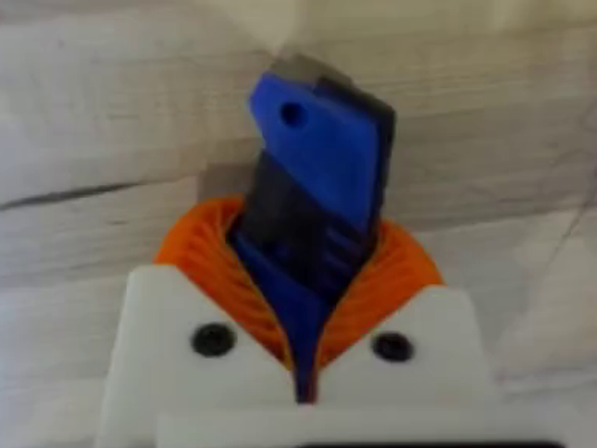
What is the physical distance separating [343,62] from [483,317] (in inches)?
4.93

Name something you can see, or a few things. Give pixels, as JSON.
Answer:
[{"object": "screwdriver", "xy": [318, 158]}]

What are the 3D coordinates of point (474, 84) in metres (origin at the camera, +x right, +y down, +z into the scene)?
(0.063, -0.050, 0.201)

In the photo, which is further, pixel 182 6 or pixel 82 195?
pixel 82 195

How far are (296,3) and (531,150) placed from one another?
104 mm

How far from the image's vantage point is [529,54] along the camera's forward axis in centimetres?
19.9

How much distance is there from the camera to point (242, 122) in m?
0.198

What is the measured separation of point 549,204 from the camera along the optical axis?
0.225 m

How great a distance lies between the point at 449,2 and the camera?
0.188 meters

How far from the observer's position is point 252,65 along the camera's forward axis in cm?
19.0

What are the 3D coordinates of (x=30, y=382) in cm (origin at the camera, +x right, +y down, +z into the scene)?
(-11.0, 6.5, 23.4)

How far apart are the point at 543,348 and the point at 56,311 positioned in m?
0.207

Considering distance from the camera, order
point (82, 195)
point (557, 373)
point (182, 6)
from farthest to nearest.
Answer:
point (557, 373) → point (82, 195) → point (182, 6)

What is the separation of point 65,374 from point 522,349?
19.5cm

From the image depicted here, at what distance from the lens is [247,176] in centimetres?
20.6

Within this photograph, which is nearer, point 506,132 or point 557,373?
point 506,132

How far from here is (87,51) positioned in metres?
0.183

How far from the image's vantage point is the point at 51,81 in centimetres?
18.6
